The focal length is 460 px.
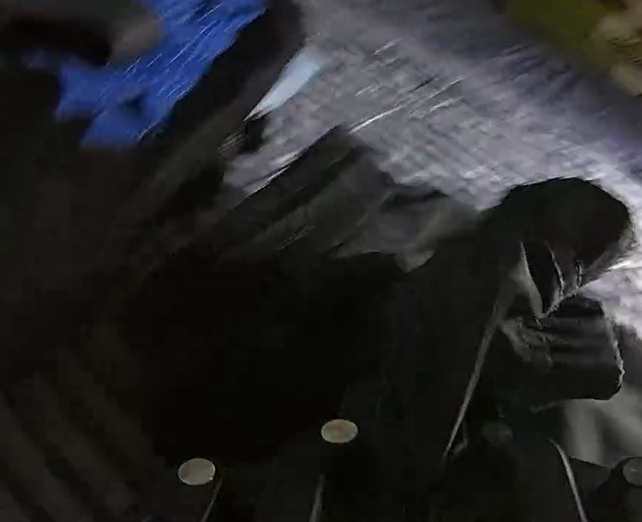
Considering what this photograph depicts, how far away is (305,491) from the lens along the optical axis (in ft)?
0.231

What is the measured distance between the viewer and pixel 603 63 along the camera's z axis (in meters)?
0.994

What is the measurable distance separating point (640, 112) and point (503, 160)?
0.674 meters

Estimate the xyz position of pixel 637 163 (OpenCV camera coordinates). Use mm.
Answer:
(433, -129, 514)

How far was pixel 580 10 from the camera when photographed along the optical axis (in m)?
0.976

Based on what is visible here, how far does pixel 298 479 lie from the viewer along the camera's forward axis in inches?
2.89

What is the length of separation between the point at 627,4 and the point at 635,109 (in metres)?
0.421

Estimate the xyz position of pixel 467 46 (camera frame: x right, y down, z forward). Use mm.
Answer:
(229, -347, 658)

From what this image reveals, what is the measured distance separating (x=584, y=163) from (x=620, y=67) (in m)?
0.840

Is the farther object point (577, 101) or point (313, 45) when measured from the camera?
point (577, 101)

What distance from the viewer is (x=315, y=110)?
0.361 m

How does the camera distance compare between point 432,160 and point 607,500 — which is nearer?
point 607,500

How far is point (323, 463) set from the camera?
0.256 ft

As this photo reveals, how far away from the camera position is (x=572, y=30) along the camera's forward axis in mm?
1014

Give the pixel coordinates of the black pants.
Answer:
(558, 257)

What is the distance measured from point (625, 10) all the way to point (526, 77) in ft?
2.242

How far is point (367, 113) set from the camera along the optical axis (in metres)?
0.379

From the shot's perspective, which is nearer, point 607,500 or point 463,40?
point 607,500
